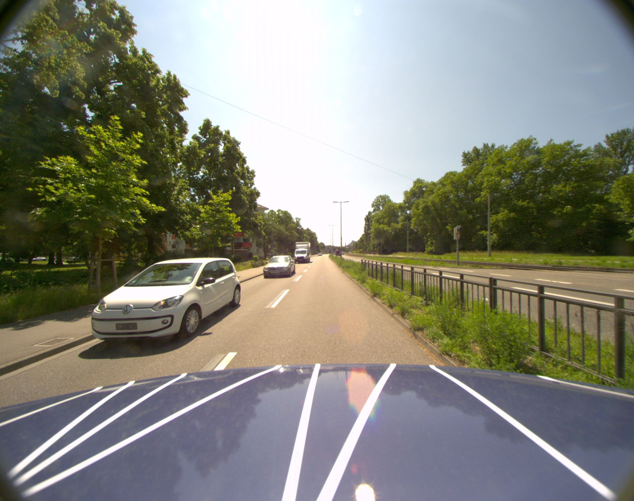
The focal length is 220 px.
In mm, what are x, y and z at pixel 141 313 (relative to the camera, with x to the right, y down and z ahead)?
(-2992, 1019, 3761)

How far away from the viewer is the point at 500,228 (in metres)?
42.9

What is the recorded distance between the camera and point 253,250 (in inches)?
2370

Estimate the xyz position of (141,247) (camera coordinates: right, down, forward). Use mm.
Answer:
(-19893, -659, 25001)

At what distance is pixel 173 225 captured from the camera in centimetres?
1518

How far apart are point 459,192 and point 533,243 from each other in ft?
64.5

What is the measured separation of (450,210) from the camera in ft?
174

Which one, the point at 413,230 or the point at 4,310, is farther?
the point at 413,230

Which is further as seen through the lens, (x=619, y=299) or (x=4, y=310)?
(x=619, y=299)

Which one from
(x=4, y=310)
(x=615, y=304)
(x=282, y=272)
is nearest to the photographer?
(x=4, y=310)

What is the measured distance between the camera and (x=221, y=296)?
560cm

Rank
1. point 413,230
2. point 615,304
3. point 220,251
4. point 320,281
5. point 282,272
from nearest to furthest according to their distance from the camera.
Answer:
point 615,304, point 320,281, point 282,272, point 220,251, point 413,230

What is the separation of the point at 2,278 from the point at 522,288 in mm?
20659

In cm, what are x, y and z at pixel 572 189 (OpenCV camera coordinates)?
(4179, -1045, 3661)

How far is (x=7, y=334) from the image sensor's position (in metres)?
4.63

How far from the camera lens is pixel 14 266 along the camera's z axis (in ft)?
29.0

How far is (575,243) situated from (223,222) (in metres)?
53.4

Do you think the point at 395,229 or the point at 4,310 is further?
the point at 395,229

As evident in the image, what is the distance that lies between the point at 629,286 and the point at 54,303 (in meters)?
20.0

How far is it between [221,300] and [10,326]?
4.41 m

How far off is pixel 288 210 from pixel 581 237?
60.0 m

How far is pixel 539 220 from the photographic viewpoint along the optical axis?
39602mm

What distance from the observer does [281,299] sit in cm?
806
